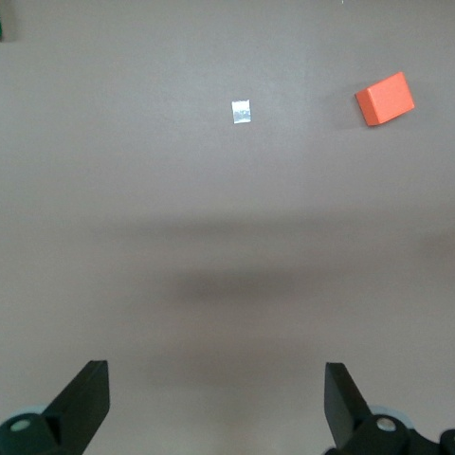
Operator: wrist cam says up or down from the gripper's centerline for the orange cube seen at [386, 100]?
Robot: up
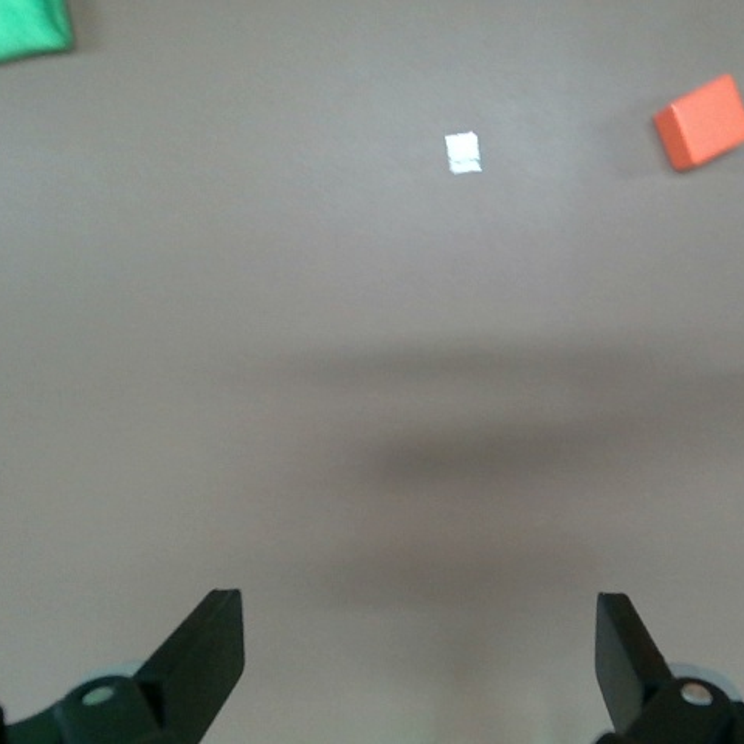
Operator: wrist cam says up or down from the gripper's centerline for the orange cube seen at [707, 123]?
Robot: up
